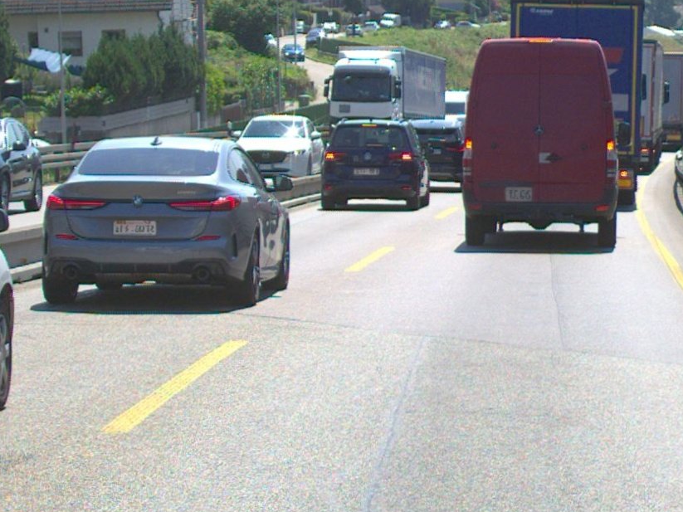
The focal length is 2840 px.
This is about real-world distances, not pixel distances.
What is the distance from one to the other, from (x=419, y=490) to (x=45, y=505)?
161 cm

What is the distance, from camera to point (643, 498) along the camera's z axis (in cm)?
1183

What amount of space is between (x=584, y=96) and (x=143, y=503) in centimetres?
2404

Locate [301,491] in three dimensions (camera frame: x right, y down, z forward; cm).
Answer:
(-16, 98, 1196)

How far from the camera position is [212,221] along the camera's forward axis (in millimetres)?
22947

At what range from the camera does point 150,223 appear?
22.7m

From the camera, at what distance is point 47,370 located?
57.6ft

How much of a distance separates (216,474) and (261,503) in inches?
41.0

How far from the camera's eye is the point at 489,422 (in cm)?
1468

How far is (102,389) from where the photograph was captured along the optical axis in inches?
646

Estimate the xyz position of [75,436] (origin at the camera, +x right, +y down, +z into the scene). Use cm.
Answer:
(-130, 88, 1408)

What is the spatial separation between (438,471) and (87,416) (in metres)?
2.89

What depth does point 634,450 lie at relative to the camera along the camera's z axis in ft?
44.2

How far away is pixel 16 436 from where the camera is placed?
551 inches

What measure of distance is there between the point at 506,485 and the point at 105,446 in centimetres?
231

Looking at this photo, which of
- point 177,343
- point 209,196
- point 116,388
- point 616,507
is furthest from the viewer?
point 209,196

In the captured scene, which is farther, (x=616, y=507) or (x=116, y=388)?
(x=116, y=388)

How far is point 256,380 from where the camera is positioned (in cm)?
1705

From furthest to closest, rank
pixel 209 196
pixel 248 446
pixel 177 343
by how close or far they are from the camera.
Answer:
pixel 209 196 > pixel 177 343 > pixel 248 446

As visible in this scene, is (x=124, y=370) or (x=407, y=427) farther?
(x=124, y=370)

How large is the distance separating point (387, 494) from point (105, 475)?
4.54ft

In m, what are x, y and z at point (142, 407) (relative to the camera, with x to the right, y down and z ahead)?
(-1.07, 0.81, 15.41)

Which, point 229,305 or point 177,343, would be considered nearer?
point 177,343
